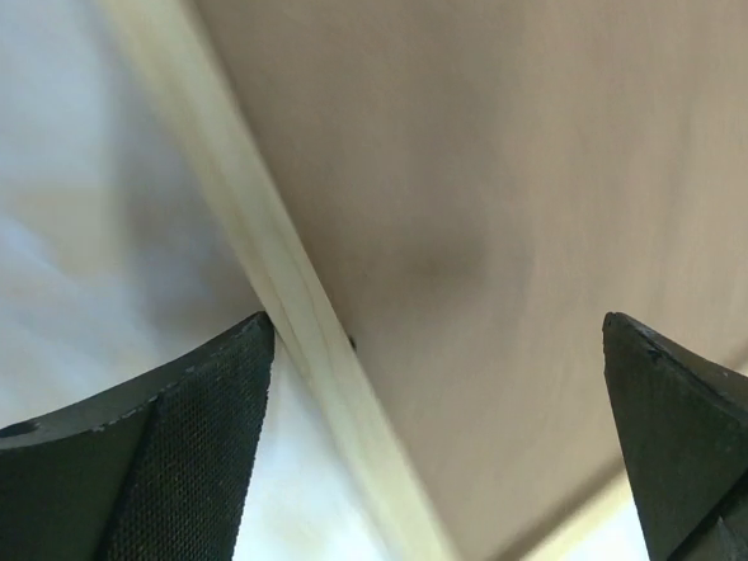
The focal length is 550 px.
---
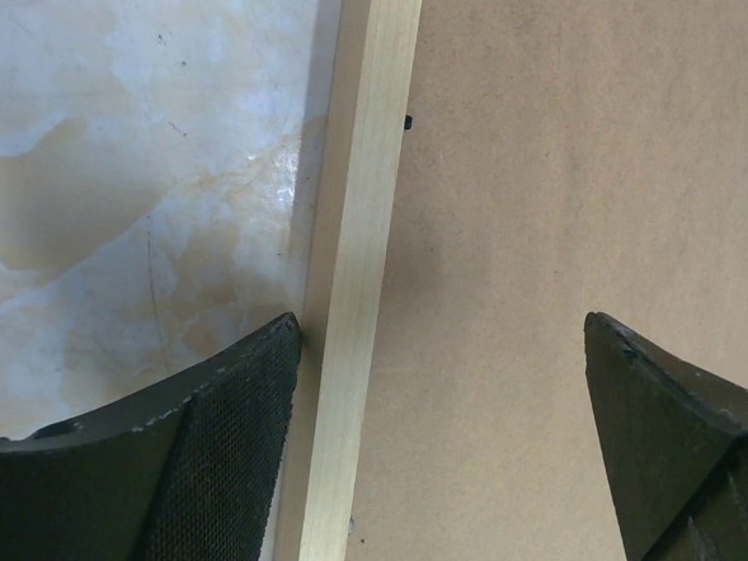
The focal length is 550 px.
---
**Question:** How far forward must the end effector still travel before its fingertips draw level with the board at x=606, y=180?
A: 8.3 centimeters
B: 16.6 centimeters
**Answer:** A

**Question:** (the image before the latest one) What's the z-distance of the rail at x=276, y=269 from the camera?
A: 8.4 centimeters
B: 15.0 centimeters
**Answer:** B

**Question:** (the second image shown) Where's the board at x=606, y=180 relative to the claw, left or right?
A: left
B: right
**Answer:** B

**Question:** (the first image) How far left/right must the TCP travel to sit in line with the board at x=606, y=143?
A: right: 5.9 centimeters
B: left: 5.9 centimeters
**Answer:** A

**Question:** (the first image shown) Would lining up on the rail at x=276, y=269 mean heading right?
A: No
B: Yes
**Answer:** A

